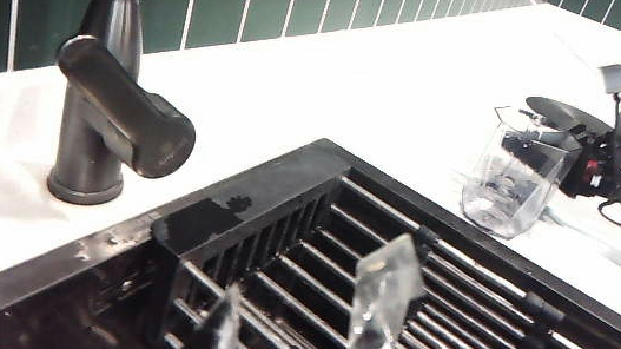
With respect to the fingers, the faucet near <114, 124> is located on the left.
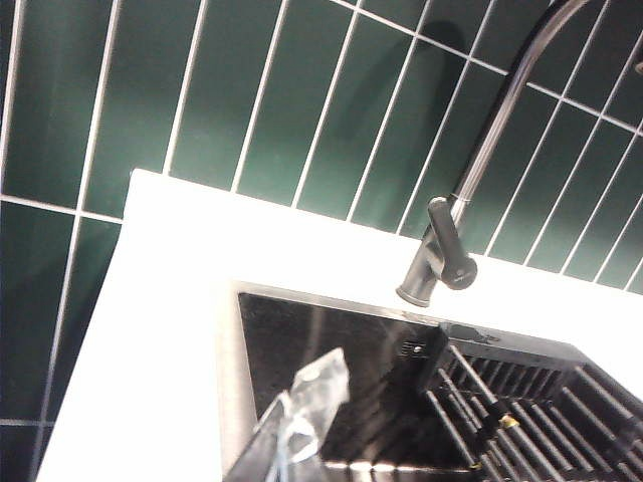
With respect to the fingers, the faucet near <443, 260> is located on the right.
